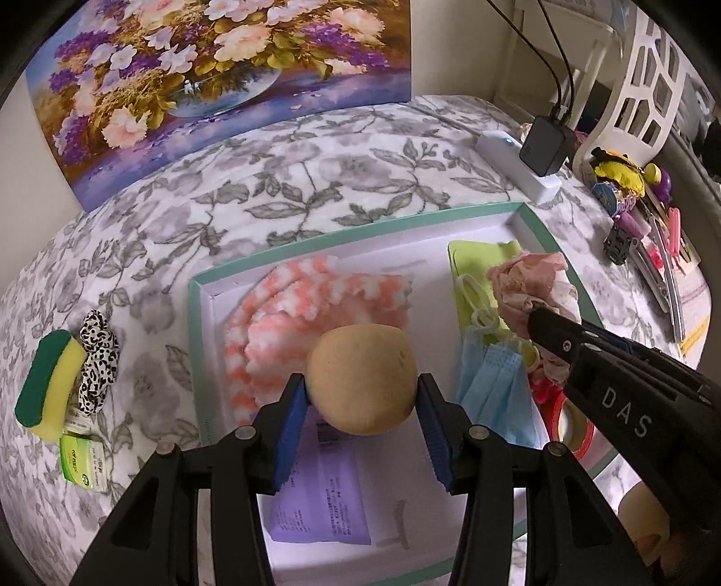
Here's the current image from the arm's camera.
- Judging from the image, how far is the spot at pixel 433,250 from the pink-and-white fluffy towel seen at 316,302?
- 113 millimetres
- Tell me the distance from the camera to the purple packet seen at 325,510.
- 121 millimetres
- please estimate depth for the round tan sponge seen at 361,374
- 108 millimetres
